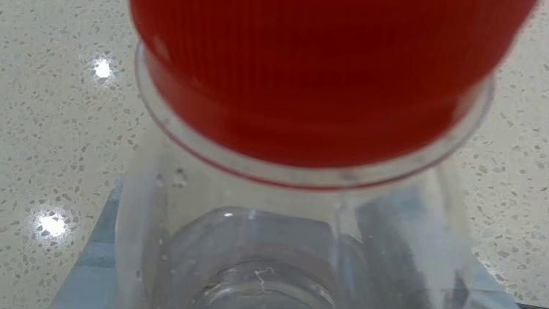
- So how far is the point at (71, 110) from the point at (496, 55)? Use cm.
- 26.6 centimeters
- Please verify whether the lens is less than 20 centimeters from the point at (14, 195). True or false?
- false
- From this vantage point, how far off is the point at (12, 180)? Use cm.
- Approximately 26.8 centimeters.
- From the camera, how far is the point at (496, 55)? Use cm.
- I'd say 30.8 centimeters.
